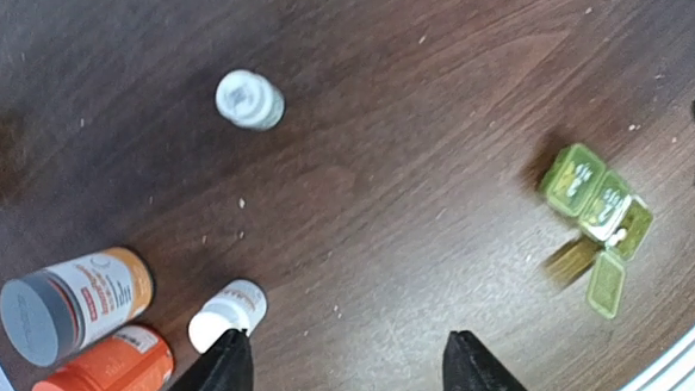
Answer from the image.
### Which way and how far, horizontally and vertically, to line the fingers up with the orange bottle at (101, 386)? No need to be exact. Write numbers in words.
Fourteen centimetres to the left and twelve centimetres down

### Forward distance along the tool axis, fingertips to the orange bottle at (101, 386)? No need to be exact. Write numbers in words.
Four centimetres

